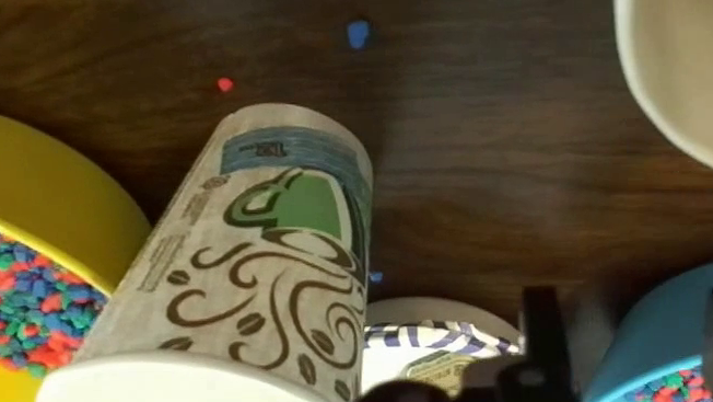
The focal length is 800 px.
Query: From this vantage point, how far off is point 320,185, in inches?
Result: About 10.0 inches.
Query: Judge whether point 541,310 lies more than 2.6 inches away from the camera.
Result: Yes.
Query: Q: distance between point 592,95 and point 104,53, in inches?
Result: roughly 6.3 inches
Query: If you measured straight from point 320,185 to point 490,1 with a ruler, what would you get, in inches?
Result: It comes to 3.0 inches.
